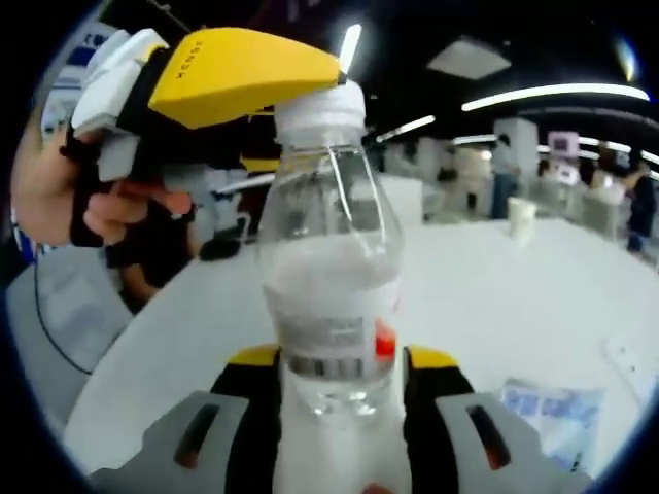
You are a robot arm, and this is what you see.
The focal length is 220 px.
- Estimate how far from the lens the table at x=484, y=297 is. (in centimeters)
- The table at x=484, y=297 sits about 21.6 centimeters away.
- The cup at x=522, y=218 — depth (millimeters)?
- Estimated at 345 millimeters.
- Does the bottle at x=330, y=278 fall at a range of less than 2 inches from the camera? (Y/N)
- N
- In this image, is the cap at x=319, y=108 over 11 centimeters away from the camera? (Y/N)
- N
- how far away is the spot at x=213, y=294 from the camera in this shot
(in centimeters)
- Estimated at 27.8 centimeters.
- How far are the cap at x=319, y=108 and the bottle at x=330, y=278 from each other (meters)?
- Estimated: 0.053 meters.
